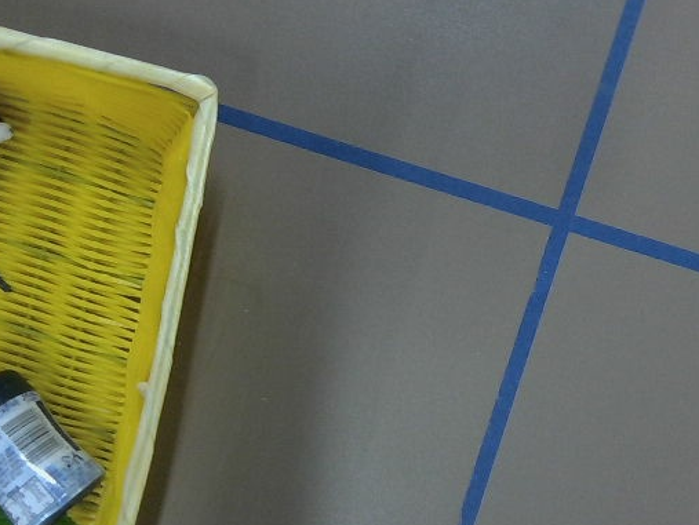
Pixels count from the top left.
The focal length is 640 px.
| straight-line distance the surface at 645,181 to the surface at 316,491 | 26.4cm |
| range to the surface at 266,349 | 37.1cm |
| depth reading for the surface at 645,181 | 36.1cm |
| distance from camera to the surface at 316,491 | 37.2cm |
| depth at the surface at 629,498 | 36.4cm |
